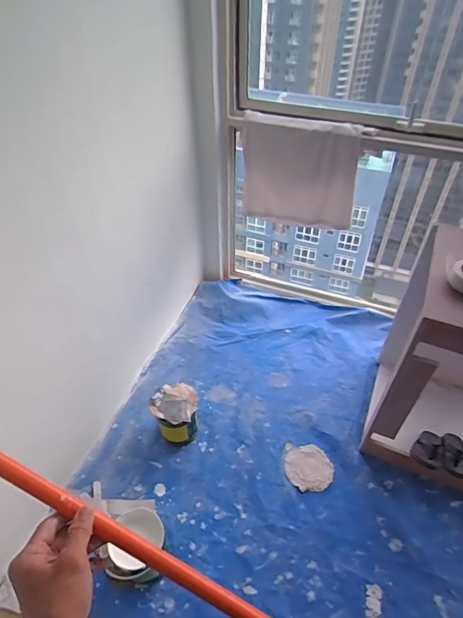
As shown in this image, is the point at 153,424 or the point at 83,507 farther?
the point at 153,424

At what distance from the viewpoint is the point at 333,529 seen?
4.652ft

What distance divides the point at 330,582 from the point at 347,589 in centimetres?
5.8

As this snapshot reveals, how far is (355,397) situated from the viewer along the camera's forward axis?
1.786 m

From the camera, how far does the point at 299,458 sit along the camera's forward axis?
1.589 metres

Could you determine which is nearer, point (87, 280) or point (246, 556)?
point (246, 556)

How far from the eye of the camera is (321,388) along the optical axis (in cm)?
182.6

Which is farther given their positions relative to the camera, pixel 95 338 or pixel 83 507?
pixel 95 338

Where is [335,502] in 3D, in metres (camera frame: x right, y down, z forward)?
(0.387, 0.718, 1.477)

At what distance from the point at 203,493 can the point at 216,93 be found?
1.582 meters

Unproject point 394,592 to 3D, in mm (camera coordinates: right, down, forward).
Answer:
(532, 925, 1302)

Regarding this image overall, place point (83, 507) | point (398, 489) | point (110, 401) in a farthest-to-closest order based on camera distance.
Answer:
1. point (110, 401)
2. point (398, 489)
3. point (83, 507)

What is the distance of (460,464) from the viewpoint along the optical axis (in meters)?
1.504

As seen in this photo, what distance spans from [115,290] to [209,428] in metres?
0.711

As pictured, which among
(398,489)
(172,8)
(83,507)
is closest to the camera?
(83,507)

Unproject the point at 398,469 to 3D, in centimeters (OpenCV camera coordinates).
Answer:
(65.8, 63.3, 156.9)

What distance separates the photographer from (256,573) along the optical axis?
4.334 feet

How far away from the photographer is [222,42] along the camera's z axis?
1.490 metres

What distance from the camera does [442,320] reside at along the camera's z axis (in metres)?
1.154

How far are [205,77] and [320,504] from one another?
1.703m

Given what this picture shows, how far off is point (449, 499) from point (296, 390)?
0.706m

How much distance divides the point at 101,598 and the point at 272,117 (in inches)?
72.02

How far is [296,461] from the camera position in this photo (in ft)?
5.182
